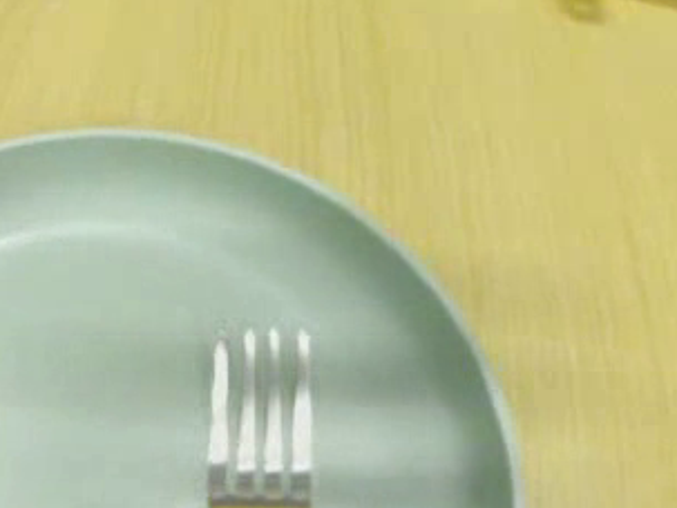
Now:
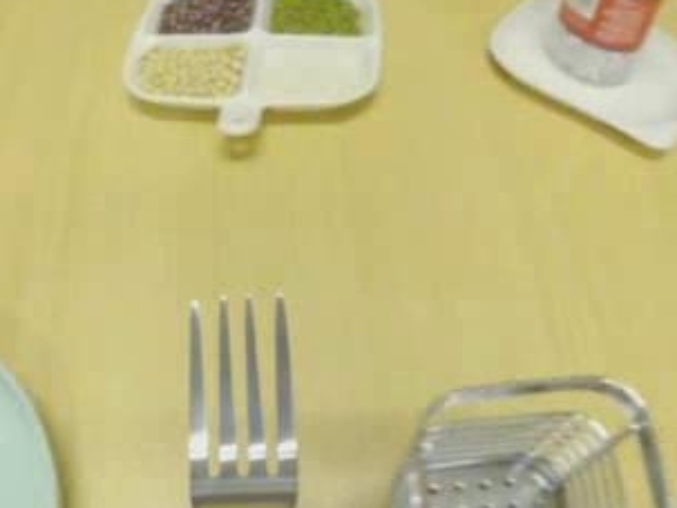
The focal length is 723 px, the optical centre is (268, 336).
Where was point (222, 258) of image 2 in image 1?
[597, 120]
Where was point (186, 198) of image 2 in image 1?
[534, 45]
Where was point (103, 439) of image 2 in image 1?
[505, 362]
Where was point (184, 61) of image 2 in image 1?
out of view
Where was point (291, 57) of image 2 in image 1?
out of view
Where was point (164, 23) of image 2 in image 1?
out of view
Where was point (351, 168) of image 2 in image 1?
out of view
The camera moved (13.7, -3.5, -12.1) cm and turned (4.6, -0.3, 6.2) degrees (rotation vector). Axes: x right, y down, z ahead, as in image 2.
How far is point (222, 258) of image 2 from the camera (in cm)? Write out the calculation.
Same point in image 1: (597, 120)
Lens distortion: too large to triangulate
Depth by eye ≈ 35.5 cm
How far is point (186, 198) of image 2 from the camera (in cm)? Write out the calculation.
Same point in image 1: (534, 45)
Lens distortion: too large to triangulate
Depth by eye ≈ 37.8 cm
